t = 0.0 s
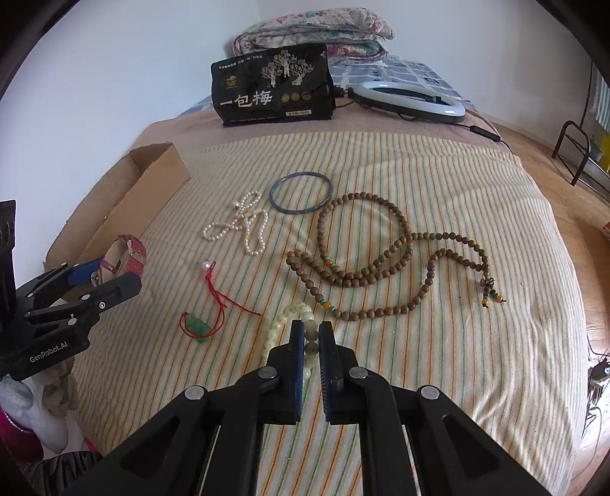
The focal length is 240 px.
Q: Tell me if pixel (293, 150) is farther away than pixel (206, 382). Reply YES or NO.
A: YES.
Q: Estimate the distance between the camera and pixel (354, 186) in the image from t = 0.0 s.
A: The distance between the lens and pixel (354, 186) in the image from t = 0.0 s is 0.243 m.
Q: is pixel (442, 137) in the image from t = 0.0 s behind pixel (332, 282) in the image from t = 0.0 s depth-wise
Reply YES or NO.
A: YES.
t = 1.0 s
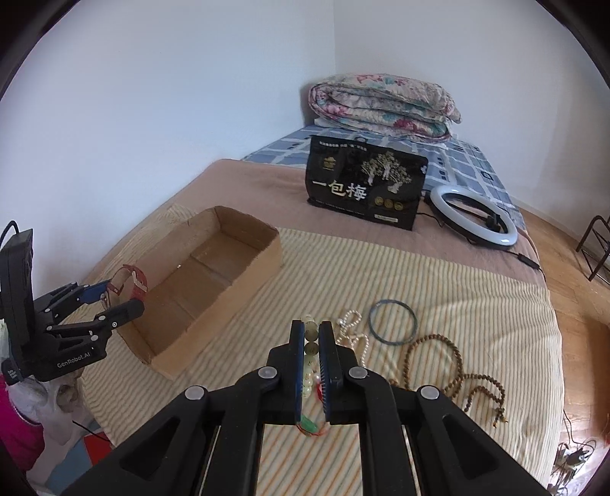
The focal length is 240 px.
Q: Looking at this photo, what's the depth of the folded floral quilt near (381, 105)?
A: The range from the camera to the folded floral quilt near (381, 105) is 0.887 m.
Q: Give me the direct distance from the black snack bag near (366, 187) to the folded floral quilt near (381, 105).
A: Measured point to point, the black snack bag near (366, 187) and the folded floral quilt near (381, 105) are 0.798 m apart.
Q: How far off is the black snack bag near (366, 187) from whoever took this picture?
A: The image puts the black snack bag near (366, 187) at a depth of 0.431 m.
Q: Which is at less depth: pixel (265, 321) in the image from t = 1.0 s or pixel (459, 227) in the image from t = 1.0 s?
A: Measured from the camera, the closer of pixel (265, 321) in the image from t = 1.0 s and pixel (459, 227) in the image from t = 1.0 s is pixel (265, 321) in the image from t = 1.0 s.
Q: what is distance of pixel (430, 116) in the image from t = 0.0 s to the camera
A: Measured from the camera, pixel (430, 116) in the image from t = 0.0 s is 0.319 m away.
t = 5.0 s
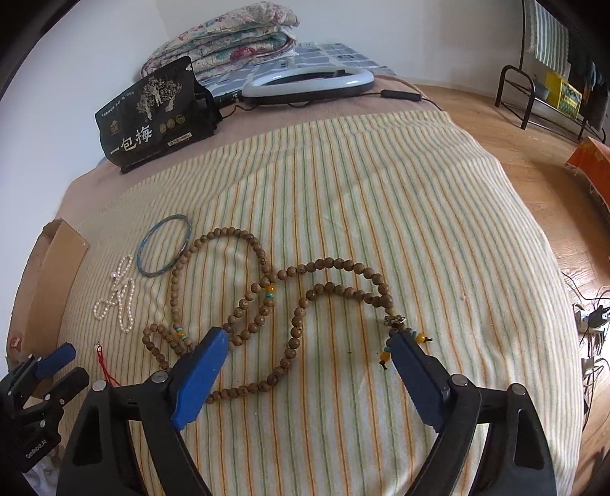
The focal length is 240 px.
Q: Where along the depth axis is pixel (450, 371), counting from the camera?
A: Pixel (450, 371) is at a depth of 0.108 m.
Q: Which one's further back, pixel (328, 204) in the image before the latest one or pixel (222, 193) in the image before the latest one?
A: Of pixel (328, 204) in the image before the latest one and pixel (222, 193) in the image before the latest one, the camera is farther from pixel (222, 193) in the image before the latest one.
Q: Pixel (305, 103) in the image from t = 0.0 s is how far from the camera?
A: The range from the camera to pixel (305, 103) in the image from t = 0.0 s is 0.344 m.
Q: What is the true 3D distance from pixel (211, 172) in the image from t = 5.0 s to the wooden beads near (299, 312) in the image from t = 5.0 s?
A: The real-world distance between pixel (211, 172) in the image from t = 5.0 s and the wooden beads near (299, 312) in the image from t = 5.0 s is approximately 0.201 m.
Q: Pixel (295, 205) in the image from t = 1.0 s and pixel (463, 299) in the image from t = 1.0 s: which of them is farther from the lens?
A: Between pixel (295, 205) in the image from t = 1.0 s and pixel (463, 299) in the image from t = 1.0 s, the object deeper in the scene is pixel (295, 205) in the image from t = 1.0 s.
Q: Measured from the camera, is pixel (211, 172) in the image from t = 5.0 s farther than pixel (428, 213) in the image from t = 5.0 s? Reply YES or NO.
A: YES.
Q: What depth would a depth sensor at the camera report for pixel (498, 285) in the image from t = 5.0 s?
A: Pixel (498, 285) in the image from t = 5.0 s is at a depth of 0.128 m.
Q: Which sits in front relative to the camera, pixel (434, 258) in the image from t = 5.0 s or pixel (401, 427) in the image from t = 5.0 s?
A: Comparing how far pixel (434, 258) in the image from t = 5.0 s and pixel (401, 427) in the image from t = 5.0 s are from the camera, the nearer is pixel (401, 427) in the image from t = 5.0 s.
